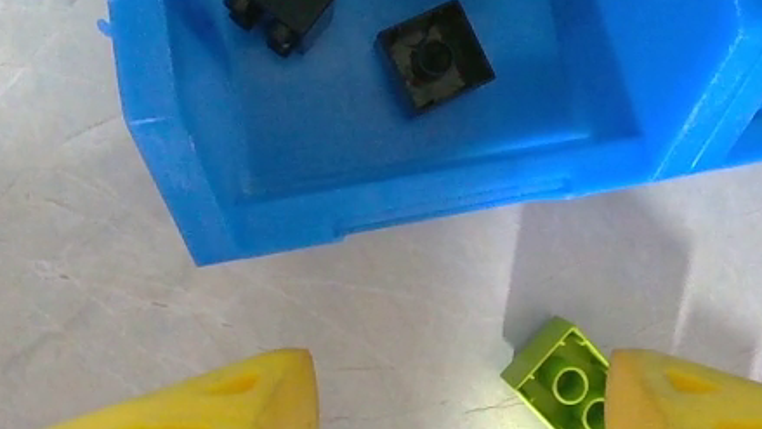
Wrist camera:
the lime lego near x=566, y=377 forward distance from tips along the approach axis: 0.116 metres
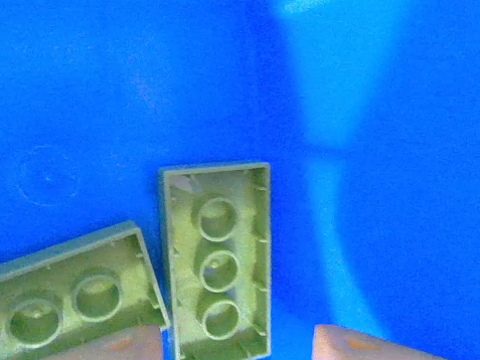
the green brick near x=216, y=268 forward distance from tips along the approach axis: 0.031 metres
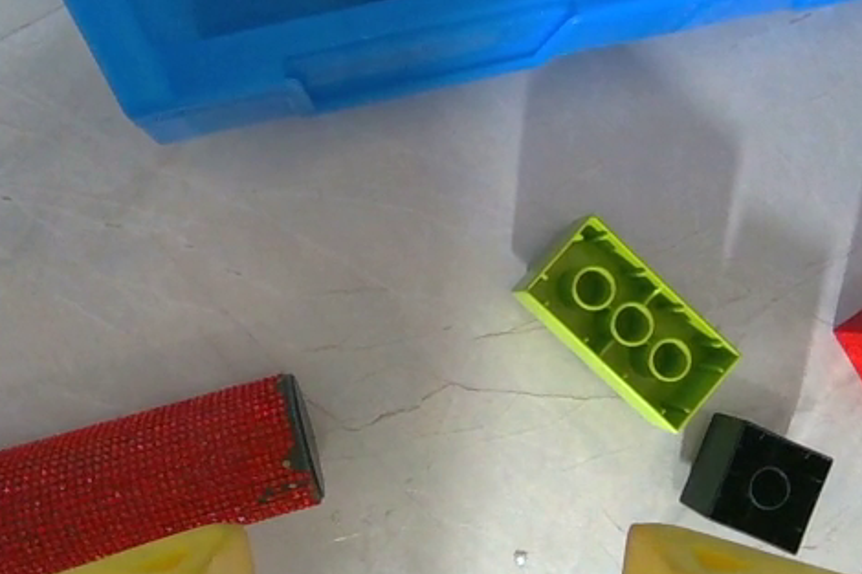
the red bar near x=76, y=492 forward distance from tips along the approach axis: 0.074 metres
